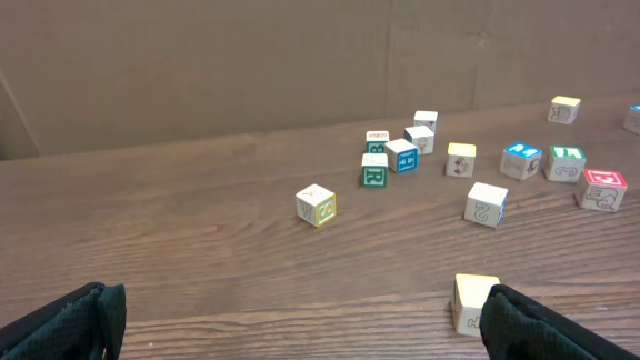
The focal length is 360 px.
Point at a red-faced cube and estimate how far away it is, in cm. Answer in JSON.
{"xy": [601, 187], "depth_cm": 34.9}
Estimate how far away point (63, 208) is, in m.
0.47
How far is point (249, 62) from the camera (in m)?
0.58
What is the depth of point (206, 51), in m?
0.58
